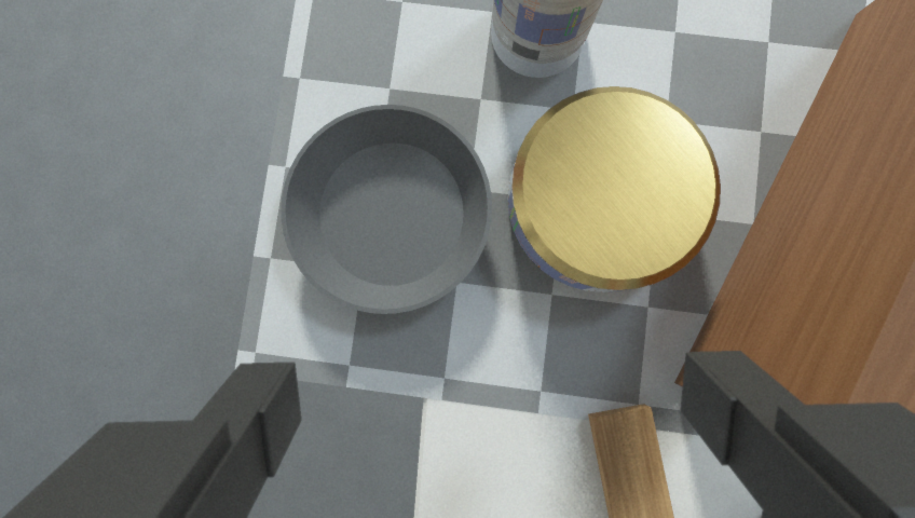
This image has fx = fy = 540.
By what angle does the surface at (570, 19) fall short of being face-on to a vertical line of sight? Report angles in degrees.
90
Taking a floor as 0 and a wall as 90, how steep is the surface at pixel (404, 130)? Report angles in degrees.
54
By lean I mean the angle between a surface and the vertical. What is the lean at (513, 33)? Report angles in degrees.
0
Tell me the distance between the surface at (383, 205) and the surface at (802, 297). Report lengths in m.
0.17
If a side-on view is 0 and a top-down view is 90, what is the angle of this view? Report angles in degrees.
84
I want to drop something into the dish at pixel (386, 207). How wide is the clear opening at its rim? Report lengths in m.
0.09
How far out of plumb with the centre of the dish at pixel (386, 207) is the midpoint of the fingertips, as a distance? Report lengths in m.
0.08
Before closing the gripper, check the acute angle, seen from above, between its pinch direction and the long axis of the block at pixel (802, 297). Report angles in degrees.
61
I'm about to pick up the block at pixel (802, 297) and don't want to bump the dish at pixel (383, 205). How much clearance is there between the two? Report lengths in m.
0.10
